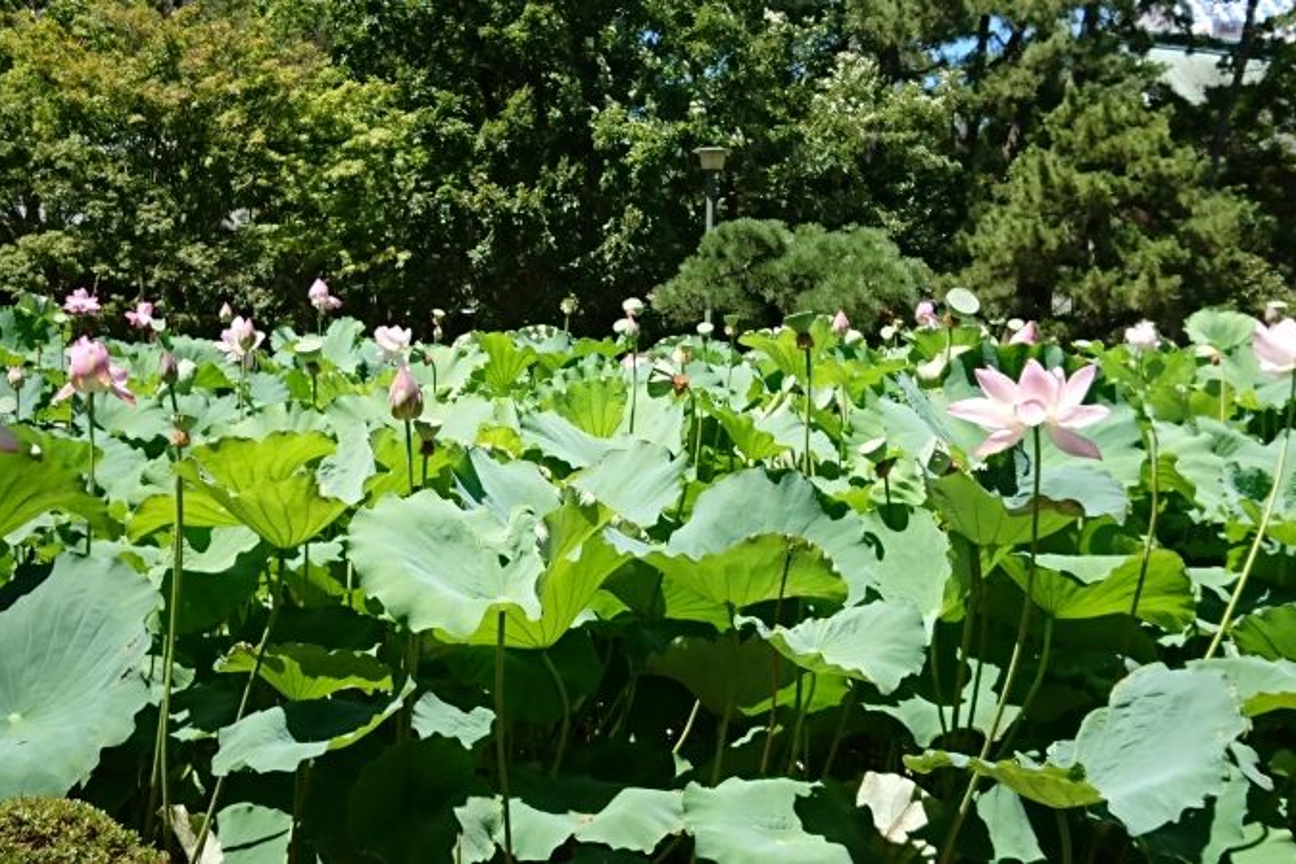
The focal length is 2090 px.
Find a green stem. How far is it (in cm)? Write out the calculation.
Pixel: (1264, 523)
Edge pixels: (1210, 657), (1295, 369)
Apparent span = √((1295 − 1210)² + (657 − 369)²) = 300 px
True span ≈ 46.3 cm
Distance from the camera = focal length × true span ÷ apparent span = 2090 × 46.3 ÷ 300 = 322.6 cm
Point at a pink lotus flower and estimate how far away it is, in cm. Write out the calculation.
Pixel: (1033, 409)
Edge pixels: (951, 406), (1108, 411)
Apparent span = √((1108 − 951)² + (411 − 406)²) = 157 px
True span ≈ 22.0 cm
Distance from the camera = focal length × true span ÷ apparent span = 2090 × 22.0 ÷ 157 = 292.9 cm
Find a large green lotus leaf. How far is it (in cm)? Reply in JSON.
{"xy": [58, 680], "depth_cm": 299.7}
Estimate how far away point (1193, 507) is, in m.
3.69
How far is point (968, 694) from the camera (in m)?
3.12
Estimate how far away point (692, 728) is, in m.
3.32
